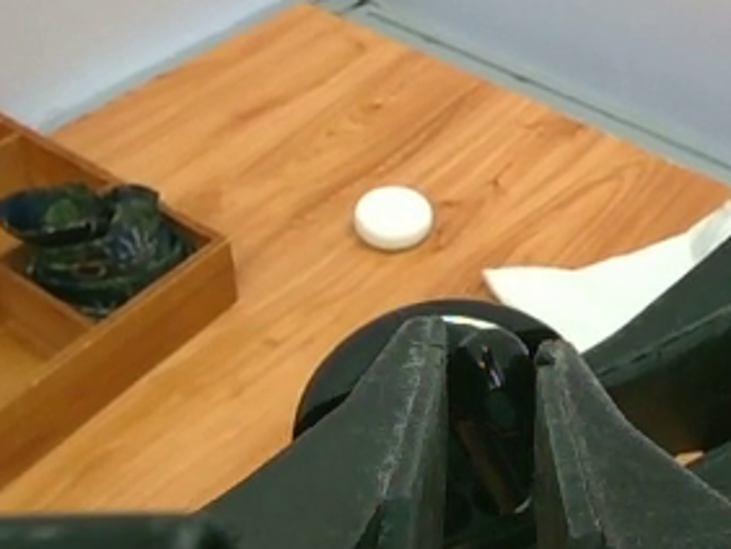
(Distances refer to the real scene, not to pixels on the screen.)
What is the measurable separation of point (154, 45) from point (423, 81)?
0.220 meters

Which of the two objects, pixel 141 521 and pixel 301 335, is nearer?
pixel 141 521

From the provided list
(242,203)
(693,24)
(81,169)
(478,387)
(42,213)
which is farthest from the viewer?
(693,24)

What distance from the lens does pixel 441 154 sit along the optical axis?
28.07 inches

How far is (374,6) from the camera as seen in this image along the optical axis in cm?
93.2

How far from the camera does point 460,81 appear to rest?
0.783 meters

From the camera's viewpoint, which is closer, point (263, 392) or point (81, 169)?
point (263, 392)

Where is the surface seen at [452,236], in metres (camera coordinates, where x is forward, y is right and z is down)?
(0.647, 0.056, -0.024)

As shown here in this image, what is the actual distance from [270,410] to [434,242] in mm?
161

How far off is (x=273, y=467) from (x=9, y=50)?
70.2cm

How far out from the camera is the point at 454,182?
2.262 ft

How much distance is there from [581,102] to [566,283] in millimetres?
285

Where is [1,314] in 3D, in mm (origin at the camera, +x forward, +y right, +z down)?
(584, -198, 21)

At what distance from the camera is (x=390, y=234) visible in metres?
0.630

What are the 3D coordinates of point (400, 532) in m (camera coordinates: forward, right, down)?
(0.081, 0.003, 0.020)

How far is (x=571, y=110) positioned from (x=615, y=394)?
0.665 meters

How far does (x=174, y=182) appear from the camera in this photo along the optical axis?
2.280ft

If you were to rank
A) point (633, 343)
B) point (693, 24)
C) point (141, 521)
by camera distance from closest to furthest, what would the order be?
point (141, 521)
point (633, 343)
point (693, 24)

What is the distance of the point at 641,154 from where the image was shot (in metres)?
0.709

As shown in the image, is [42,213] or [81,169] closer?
[42,213]

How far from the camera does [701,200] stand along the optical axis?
670 millimetres

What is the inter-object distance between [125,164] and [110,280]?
7.04 inches

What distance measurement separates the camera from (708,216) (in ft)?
2.069
